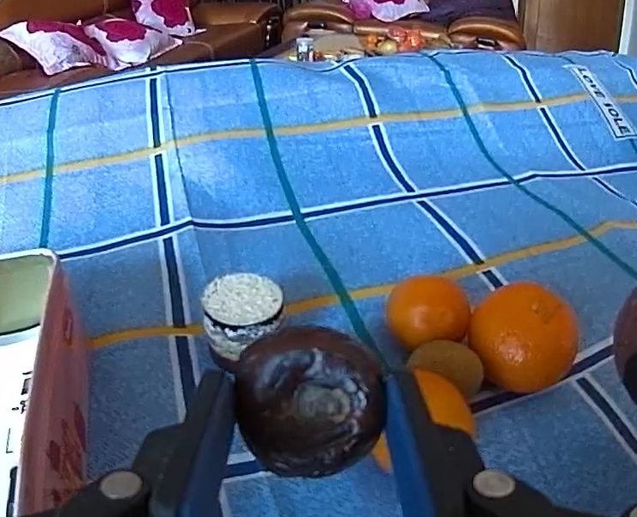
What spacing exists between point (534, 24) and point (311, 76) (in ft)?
13.407

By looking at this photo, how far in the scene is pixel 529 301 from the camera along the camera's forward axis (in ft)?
0.642

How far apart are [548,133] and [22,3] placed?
8.622 ft

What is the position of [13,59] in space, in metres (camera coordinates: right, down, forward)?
(-1.315, -0.859, 1.878)

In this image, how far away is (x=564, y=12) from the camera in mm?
3545

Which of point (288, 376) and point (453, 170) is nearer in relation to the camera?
point (288, 376)

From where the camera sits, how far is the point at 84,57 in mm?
1959

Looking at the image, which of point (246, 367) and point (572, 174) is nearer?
point (246, 367)

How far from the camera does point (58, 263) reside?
19.3cm

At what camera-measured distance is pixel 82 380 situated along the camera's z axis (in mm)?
190

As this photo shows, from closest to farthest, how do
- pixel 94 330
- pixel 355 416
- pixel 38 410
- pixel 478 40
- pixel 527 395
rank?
pixel 355 416 → pixel 38 410 → pixel 527 395 → pixel 94 330 → pixel 478 40

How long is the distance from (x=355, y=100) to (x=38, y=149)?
0.766 ft

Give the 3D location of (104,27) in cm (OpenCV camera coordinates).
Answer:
(-103.3, -111.7, 222.2)

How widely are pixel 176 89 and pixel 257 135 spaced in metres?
0.075

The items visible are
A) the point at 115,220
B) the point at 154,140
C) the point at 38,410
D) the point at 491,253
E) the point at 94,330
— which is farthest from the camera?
the point at 154,140

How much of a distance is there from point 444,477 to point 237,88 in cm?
34.3

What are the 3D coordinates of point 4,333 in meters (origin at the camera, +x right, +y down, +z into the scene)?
(-0.149, 0.036, 0.217)

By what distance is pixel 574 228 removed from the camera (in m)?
0.297

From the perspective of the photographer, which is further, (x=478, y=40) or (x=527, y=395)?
(x=478, y=40)

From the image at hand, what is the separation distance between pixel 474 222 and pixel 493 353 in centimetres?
12.9

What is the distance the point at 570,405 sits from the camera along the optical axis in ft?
0.627

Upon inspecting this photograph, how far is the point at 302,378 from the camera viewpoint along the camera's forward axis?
0.117 metres

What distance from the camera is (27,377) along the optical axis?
197mm
